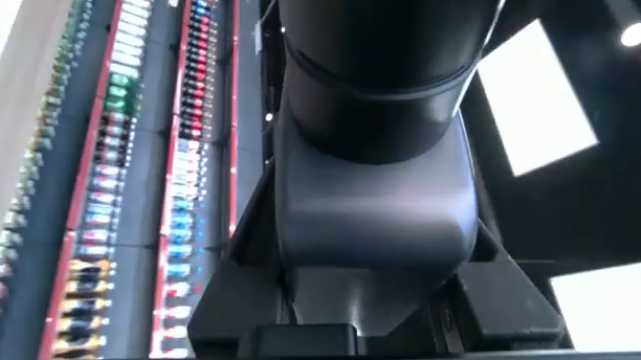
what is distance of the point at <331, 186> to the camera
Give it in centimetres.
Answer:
6.5 cm
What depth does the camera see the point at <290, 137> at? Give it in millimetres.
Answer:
69 mm
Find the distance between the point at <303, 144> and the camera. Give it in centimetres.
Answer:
6.7 cm
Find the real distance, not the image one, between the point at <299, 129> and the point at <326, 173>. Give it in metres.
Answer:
0.011 m
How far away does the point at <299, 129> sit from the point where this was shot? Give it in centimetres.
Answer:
6.8 cm
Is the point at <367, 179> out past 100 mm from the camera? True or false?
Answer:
False
